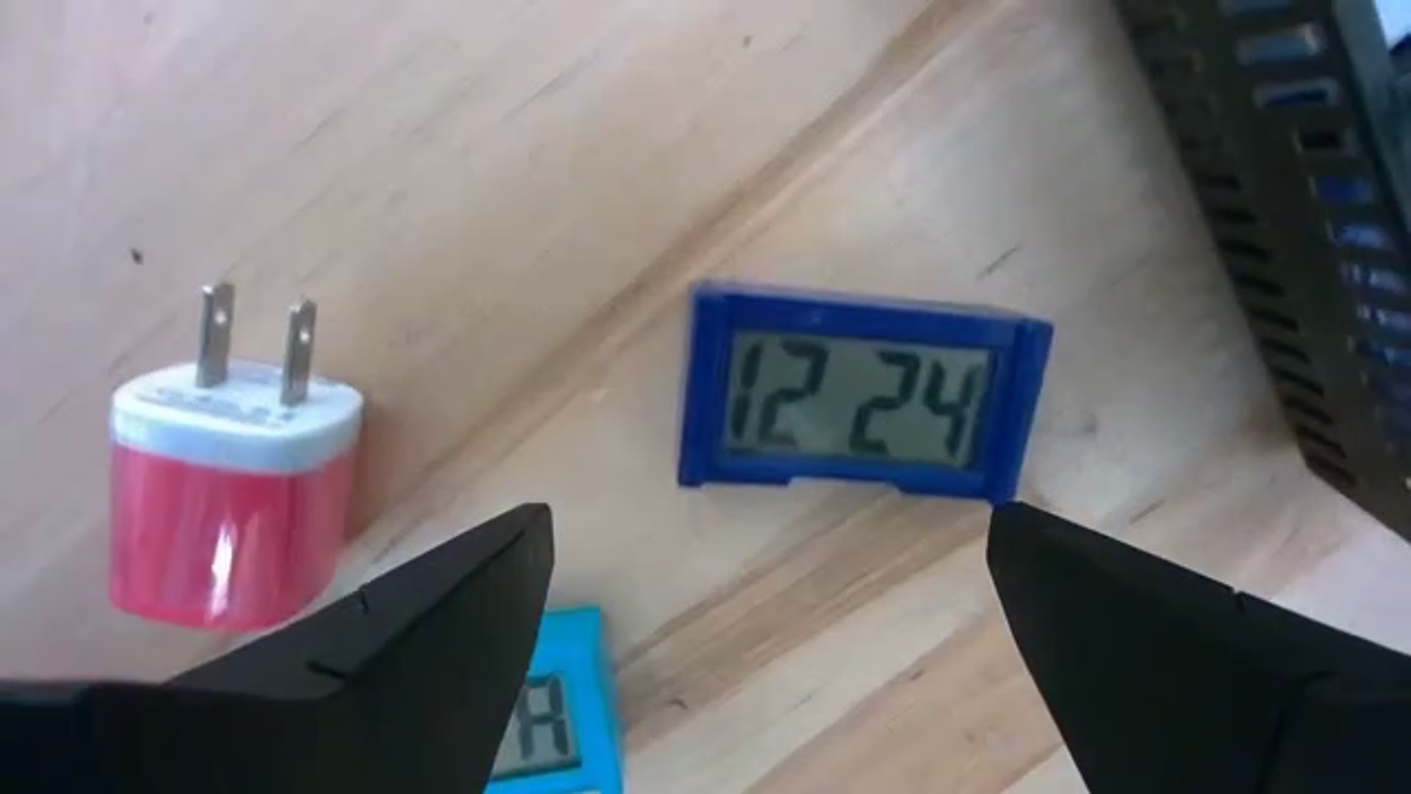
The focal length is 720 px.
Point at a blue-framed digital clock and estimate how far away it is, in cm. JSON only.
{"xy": [849, 387], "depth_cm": 12.5}
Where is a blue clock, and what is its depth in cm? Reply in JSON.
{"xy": [561, 748], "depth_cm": 13.8}
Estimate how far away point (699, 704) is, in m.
0.153
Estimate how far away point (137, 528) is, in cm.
10.4
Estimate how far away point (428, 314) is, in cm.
12.7
